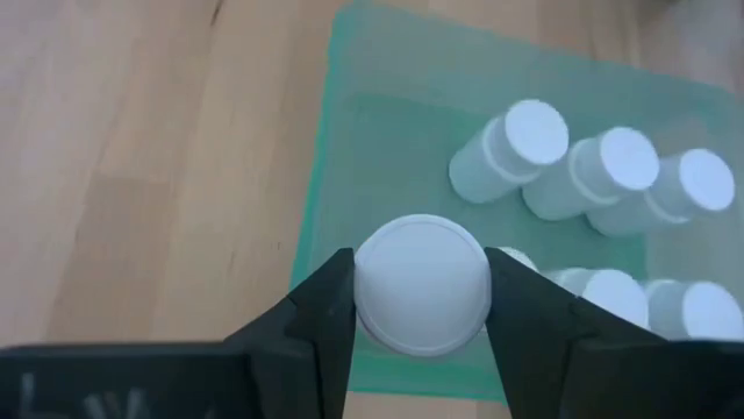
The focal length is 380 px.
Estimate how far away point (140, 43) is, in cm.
23.1
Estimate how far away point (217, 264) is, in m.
0.21
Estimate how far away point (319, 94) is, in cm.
24.7
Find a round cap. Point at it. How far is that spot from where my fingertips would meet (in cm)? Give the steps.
Where the fingertips would meet: at (408, 275), depth ~ 10.9 cm
Round cap: at (422, 274), depth ~ 9.4 cm
Forward = object depth - fingertip depth = 9.4 - 10.9 = -1.5 cm
Right of the fingertips ~ 0.2 cm
Down from the fingertips ~ -0.3 cm
Distance = sqrt(forward**2 + right**2 + down**2) = sqrt((-1.5)**2 + 0.2**2 + (-0.3)**2) = 1.5 cm
